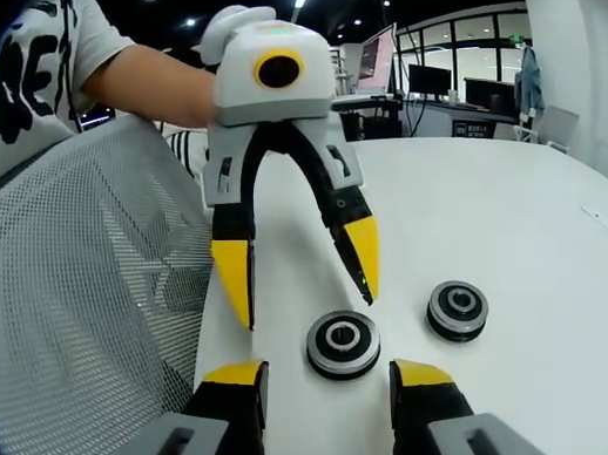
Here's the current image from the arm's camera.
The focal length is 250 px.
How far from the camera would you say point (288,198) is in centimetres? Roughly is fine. 35 cm
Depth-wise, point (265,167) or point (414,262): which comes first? Point (414,262)
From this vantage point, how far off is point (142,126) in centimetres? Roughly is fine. 23 cm
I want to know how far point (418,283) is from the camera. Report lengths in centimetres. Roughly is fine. 18 cm
